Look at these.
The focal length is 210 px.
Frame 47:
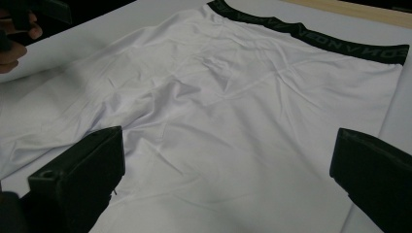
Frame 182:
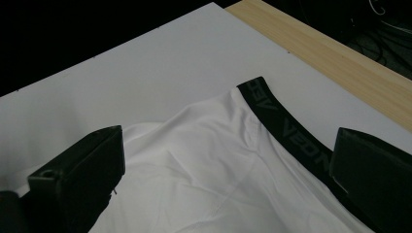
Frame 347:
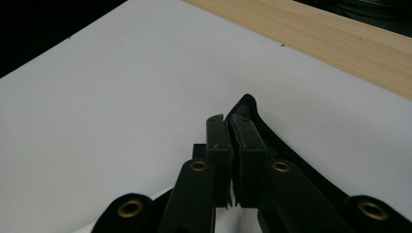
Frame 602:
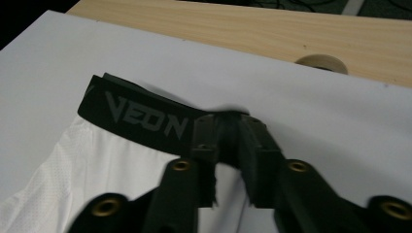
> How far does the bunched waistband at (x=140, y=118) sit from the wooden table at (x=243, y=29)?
7.0 in
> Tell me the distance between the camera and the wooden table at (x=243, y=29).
10.3 in
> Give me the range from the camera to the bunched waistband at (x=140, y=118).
6.3 in
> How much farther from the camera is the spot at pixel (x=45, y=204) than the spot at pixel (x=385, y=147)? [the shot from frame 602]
2.3 in
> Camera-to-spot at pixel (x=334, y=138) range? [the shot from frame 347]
5.4 in
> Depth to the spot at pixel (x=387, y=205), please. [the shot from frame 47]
2.6 in
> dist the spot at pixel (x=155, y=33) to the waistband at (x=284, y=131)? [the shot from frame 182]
11.2 in
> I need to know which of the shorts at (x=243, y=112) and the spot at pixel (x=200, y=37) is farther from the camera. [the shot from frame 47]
the spot at pixel (x=200, y=37)
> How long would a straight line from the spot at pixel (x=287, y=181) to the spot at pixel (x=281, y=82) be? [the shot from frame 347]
4.8 in
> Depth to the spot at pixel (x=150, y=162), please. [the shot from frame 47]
8.2 in
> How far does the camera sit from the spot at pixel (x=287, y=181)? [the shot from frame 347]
2.4 in
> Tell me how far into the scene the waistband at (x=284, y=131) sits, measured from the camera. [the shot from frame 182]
9.2 in
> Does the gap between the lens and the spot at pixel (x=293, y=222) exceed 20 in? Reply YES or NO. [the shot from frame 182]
NO
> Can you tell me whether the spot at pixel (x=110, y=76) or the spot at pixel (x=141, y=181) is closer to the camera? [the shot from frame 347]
the spot at pixel (x=141, y=181)
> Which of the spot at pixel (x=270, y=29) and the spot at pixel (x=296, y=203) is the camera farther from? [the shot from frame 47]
the spot at pixel (x=270, y=29)
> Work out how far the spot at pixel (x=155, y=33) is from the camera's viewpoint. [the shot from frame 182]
15.0 in
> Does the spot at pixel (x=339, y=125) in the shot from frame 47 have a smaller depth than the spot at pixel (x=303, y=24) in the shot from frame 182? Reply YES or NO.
YES
